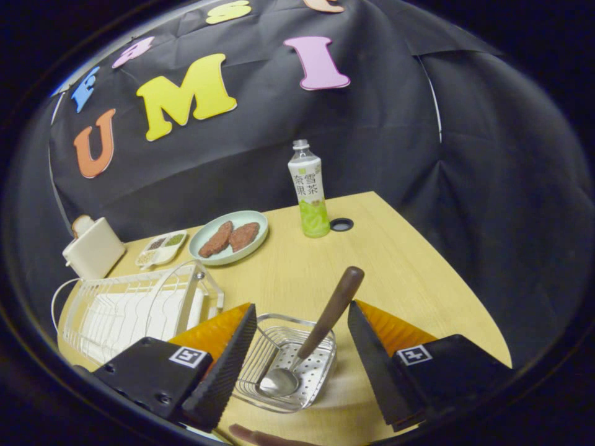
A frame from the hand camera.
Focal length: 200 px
How far is the pale wooden counter at (x=396, y=272) from the small divided dish at (x=162, y=246) in inches? No need to be exact. Reply in plain English. Answer: Measured in 3D, the distance from the pale wooden counter at (x=396, y=272) to the small divided dish at (x=162, y=246) is 23 inches.
In this image, is the pale wooden counter at (x=396, y=272) over 26 inches away from the camera? Return a boolean. Answer: false
Camera distance of the small divided dish at (x=162, y=246) in inches? No need to be exact. Reply in plain English. Answer: From the look of it, the small divided dish at (x=162, y=246) is 19 inches from the camera.
What is the Euclidean distance between point (x=276, y=301) and point (x=418, y=348) in inches? No need to be exact. Reply in plain English. Answer: The 3D distance between point (x=276, y=301) and point (x=418, y=348) comes to 9 inches.
